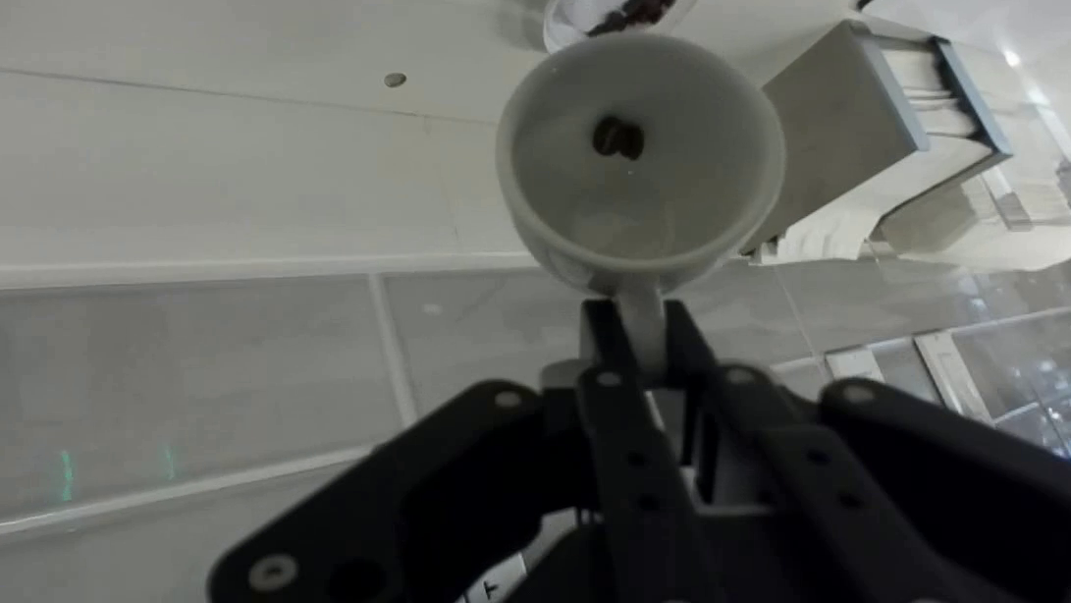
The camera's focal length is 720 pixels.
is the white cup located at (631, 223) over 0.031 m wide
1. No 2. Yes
2.
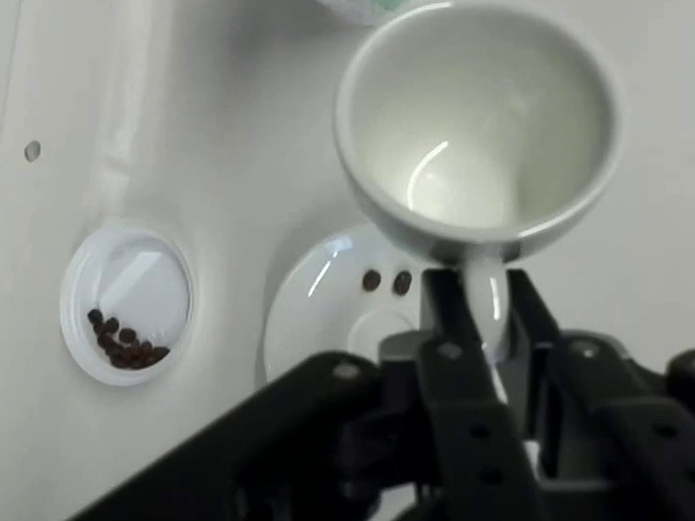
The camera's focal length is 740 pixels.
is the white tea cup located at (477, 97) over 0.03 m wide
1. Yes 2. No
1.
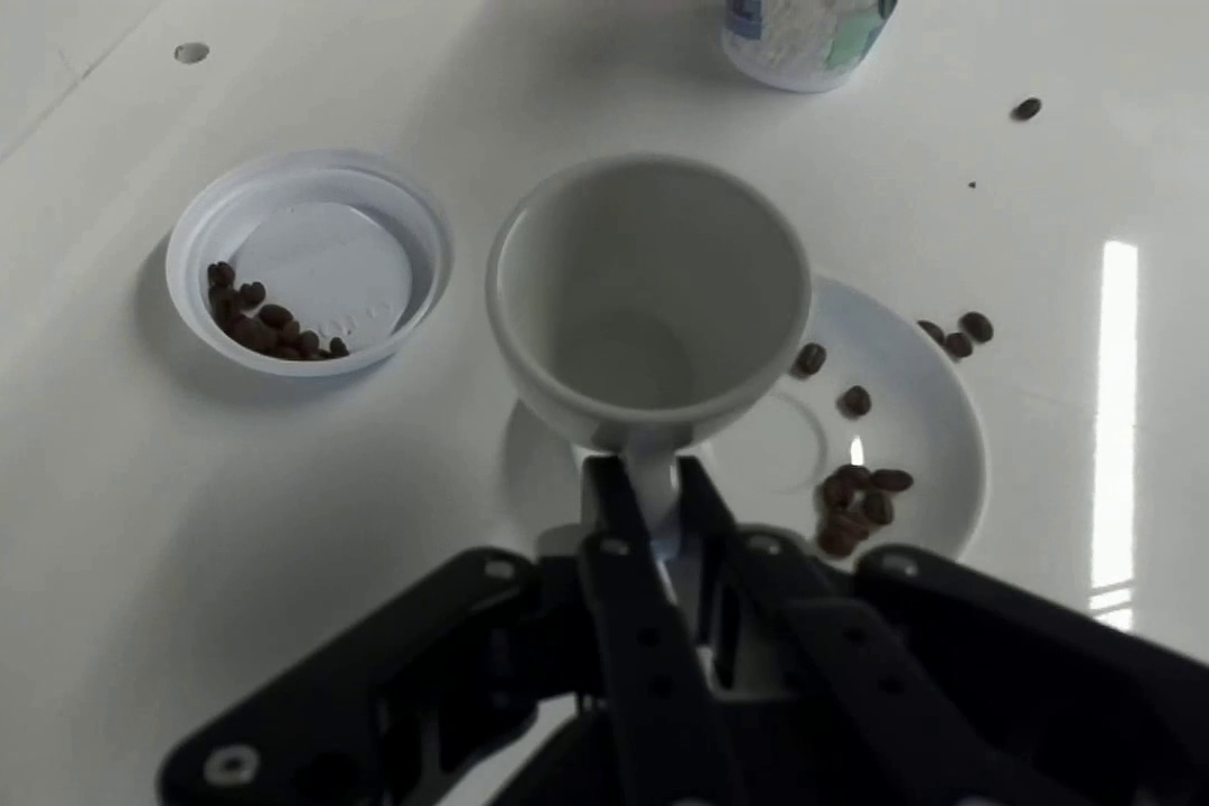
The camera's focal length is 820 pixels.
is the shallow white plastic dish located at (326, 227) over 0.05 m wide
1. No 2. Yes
2.
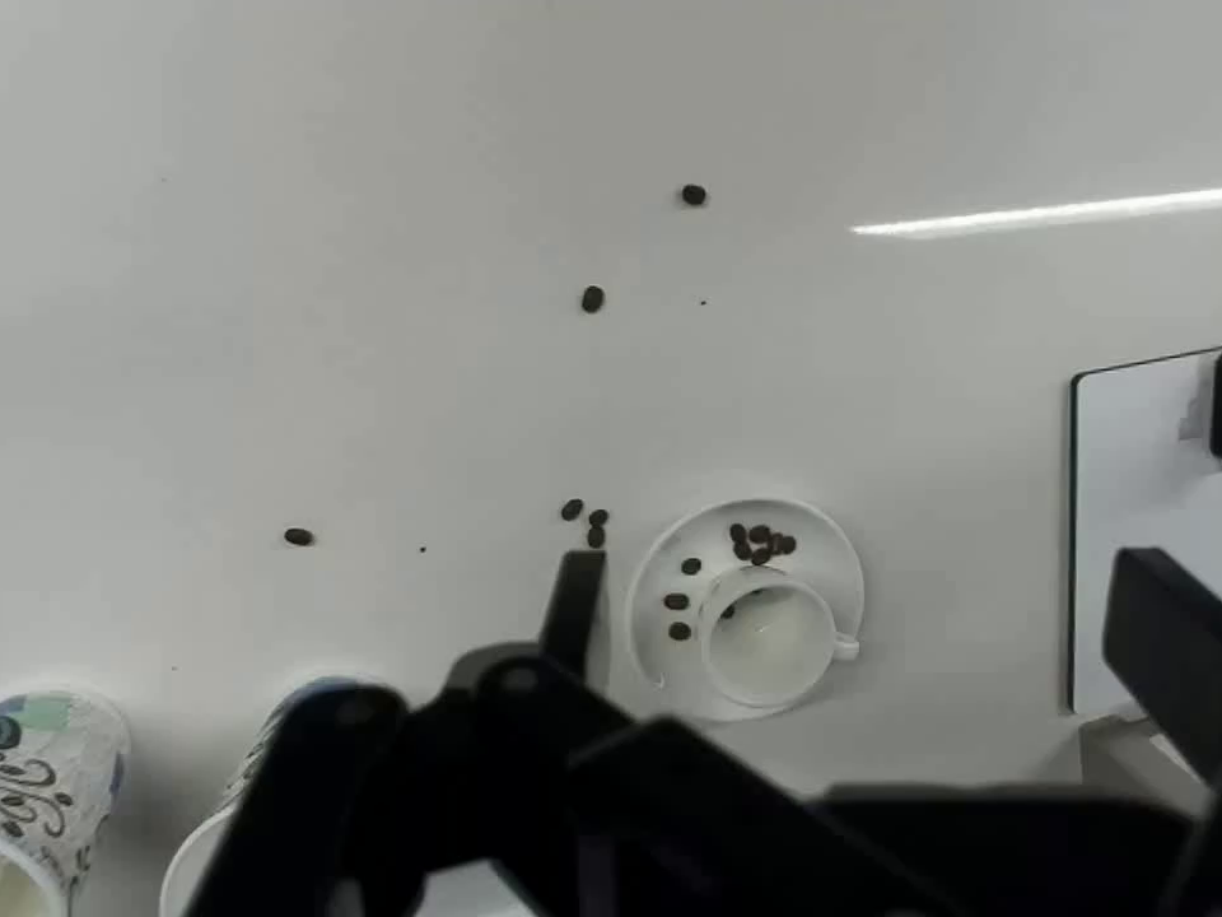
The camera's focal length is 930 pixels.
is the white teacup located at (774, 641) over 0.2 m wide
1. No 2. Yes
1.
